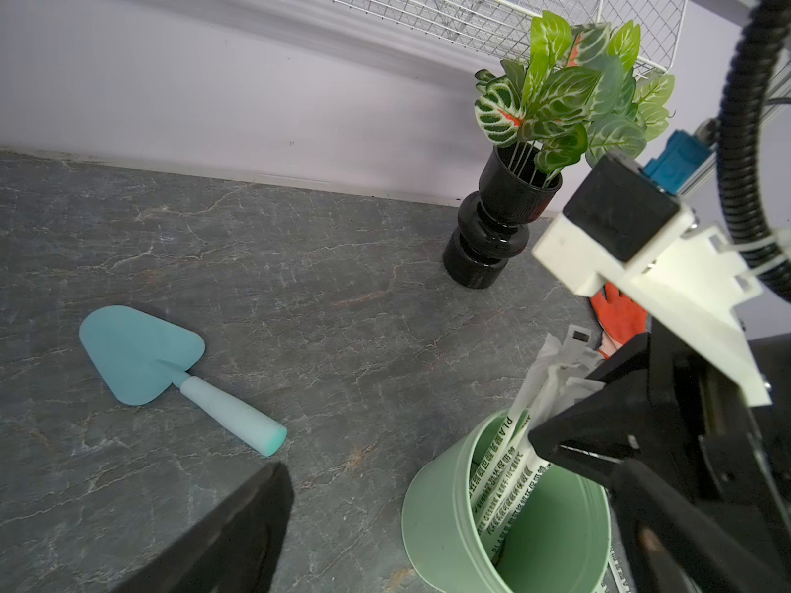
In camera coordinates, the pale blue handle has a depth of 28.8 cm.
In the wrist camera view, aligning the jaws with the mint-green cup takes a move of 7.7 cm right and 17.5 cm down.
The teal trowel is located 35.2 cm from the end effector's fingertips.
The approach depth from the fingertips to the mint-green cup is about 6.7 cm.
Taken left-right from the claw, the pale blue handle is located 17.6 cm left.
